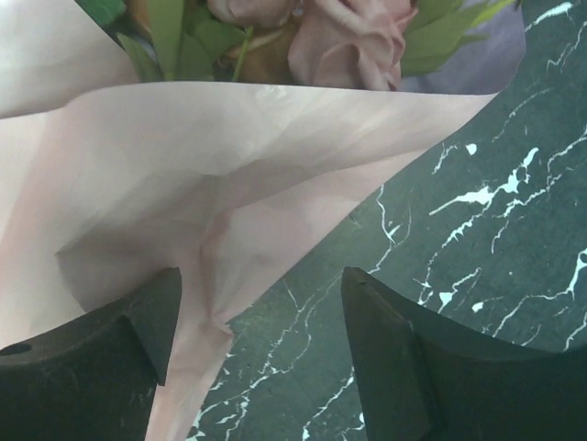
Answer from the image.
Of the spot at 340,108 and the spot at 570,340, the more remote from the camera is the spot at 570,340.
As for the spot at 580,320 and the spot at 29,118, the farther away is the spot at 580,320.
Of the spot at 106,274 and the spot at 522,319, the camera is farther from the spot at 522,319.
